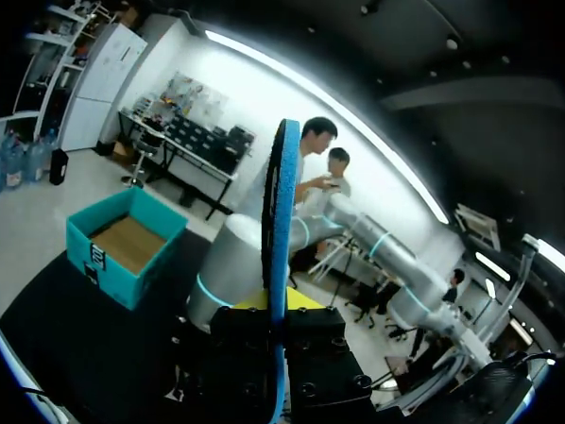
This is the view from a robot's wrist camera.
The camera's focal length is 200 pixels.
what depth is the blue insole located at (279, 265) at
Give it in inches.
Looks like 3.4 in.
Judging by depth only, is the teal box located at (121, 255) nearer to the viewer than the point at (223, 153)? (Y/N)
Y
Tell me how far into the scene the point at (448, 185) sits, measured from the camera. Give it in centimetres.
About 316.9 cm.
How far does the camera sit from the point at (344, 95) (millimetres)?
It's 2606 mm away.
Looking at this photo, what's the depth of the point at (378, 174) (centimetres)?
Close to 336.4 cm.
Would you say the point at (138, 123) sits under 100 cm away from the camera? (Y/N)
N
